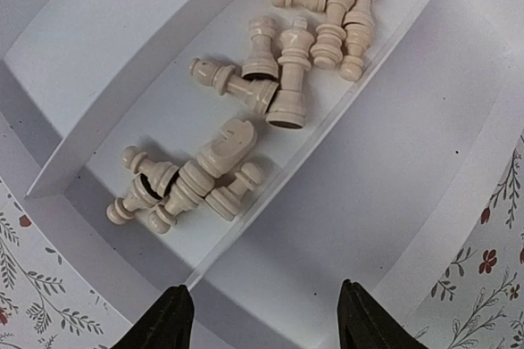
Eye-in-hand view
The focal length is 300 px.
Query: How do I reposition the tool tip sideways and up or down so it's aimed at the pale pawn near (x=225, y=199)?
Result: Move 1.6 cm to the left and 1.2 cm up.
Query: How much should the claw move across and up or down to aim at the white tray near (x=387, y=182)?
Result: 6.4 cm to the right and 0.8 cm up, roughly.
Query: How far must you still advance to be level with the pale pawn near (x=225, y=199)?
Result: Looks like 4.3 cm.
